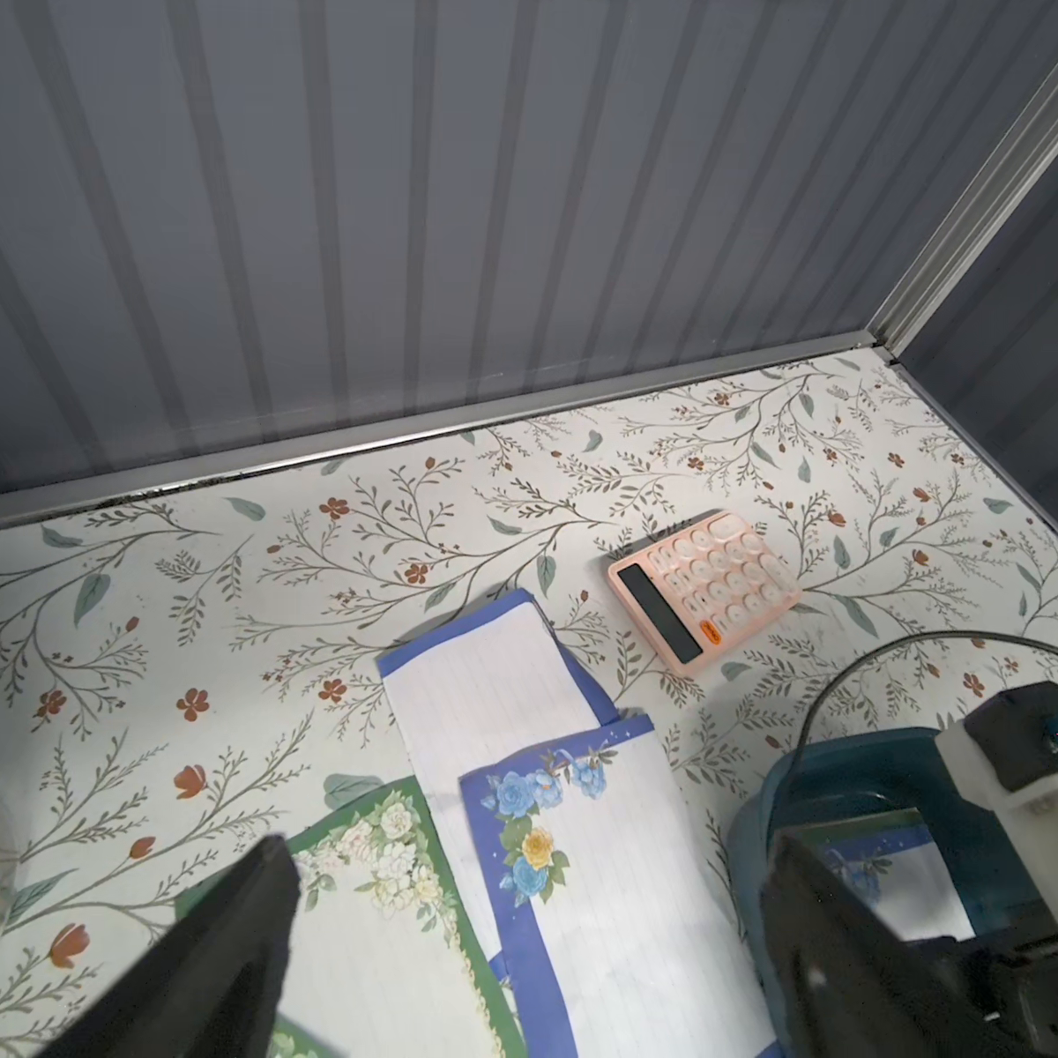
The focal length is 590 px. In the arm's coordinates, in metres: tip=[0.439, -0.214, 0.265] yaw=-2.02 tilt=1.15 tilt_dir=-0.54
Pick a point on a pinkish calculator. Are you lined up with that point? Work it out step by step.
Pinkish calculator: pixel (700, 585)
Going straight down, the gripper lands at: (426, 978)
Error right in the image ≈ 0.169 m
Error up in the image ≈ 0.215 m
Image right, in the arm's axes = (cos(yaw), sin(yaw)) = (cos(-2.02), sin(-2.02)) = (-0.434, -0.901)
Image up, in the arm's axes = (-sin(yaw), cos(yaw)) = (0.901, -0.434)
Move = error right × image right + error up × image up = 0.169 × (-0.434, -0.901) + 0.215 × (0.901, -0.434) = (0.120, -0.246) m
Target = tip + move = (0.439, -0.214) + (0.120, -0.246) = (0.559, -0.460) m
Distance to move = √(0.120² + (-0.246)²) = 0.274 m
Lined up (within 0.02 m)? 0.274 ≥ 0.02, so no
